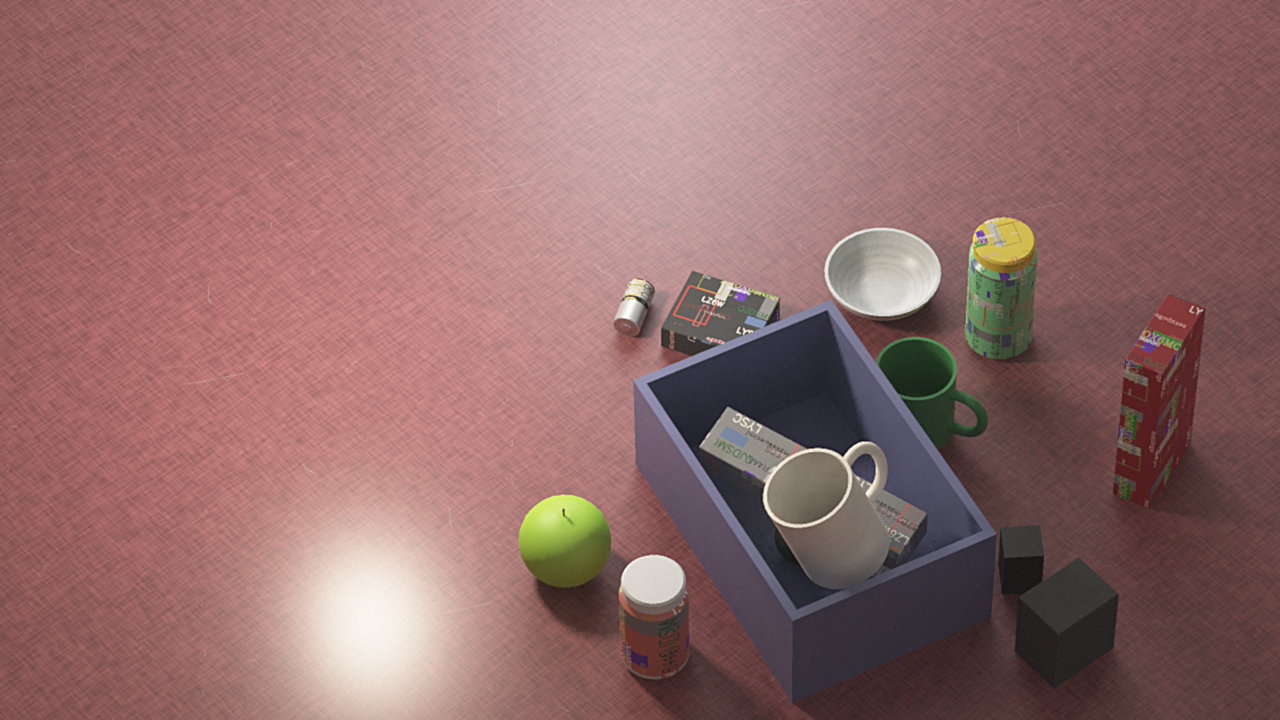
Compute the depth of the spot at pixel 813,601 in camera coordinates. [m] Answer in JSON.
Answer:
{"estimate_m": 4.34}
Compute the depth of the spot at pixel 708,155 in camera coordinates. [m] Answer in JSON.
Answer:
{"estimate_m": 4.69}
Compute the depth of the box at 1066,622 in camera coordinates. [m] Answer in JSON.
Answer:
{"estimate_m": 4.23}
